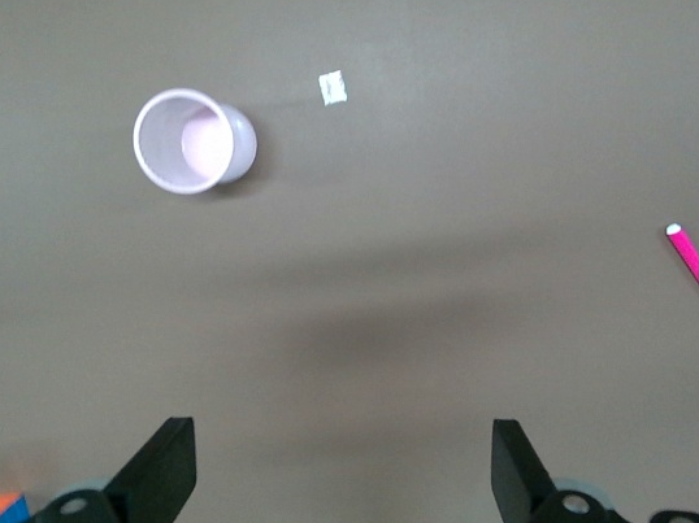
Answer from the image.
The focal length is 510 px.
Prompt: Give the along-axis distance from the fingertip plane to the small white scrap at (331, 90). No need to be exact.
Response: About 39 centimetres along the axis.

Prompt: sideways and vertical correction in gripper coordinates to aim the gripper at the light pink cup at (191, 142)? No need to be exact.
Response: You'd move 19 centimetres to the left and 13 centimetres up.

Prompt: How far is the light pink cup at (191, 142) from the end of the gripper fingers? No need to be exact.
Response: Estimated at 45 centimetres.

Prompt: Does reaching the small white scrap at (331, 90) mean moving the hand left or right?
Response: The answer is left.

